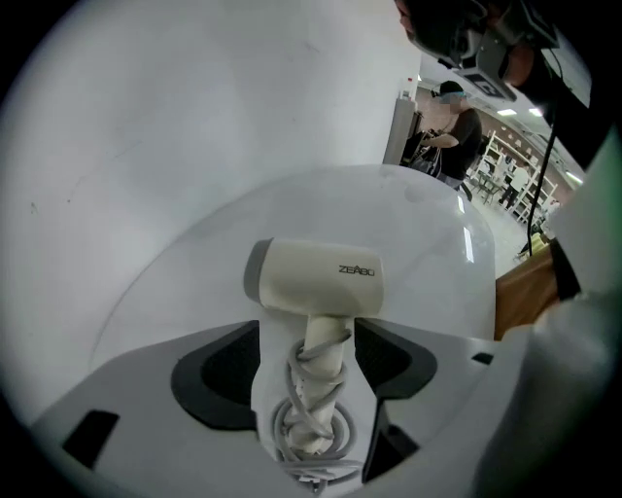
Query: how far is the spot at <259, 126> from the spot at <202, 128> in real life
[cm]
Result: ~11.2cm
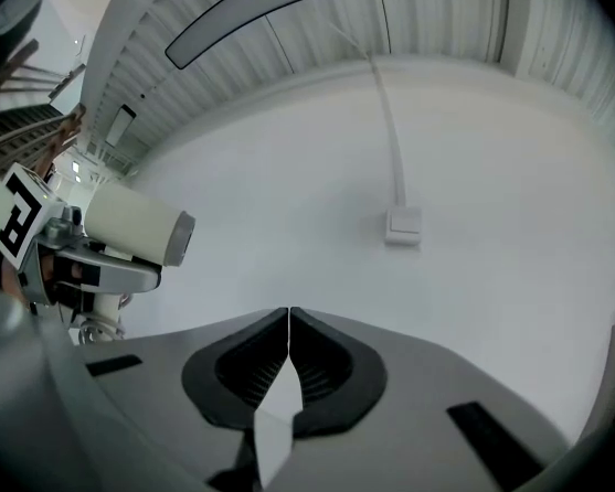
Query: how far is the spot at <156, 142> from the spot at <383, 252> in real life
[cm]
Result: ~339.6cm
